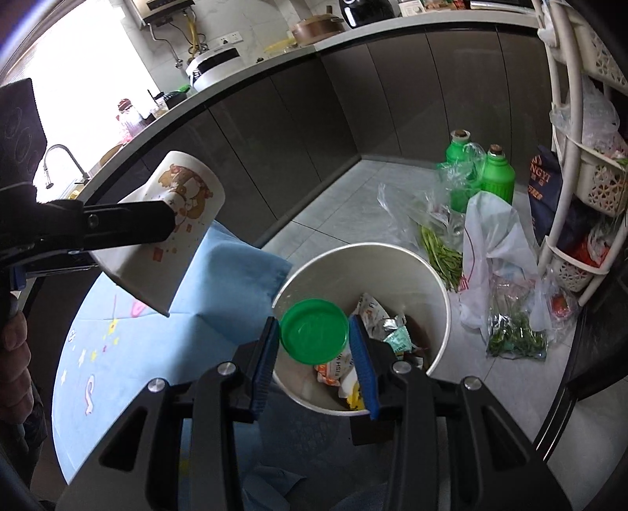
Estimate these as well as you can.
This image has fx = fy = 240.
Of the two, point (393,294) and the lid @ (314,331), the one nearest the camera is the lid @ (314,331).
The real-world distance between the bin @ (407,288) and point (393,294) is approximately 3.5 centimeters.
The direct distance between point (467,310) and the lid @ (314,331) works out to 64.4 centimeters.
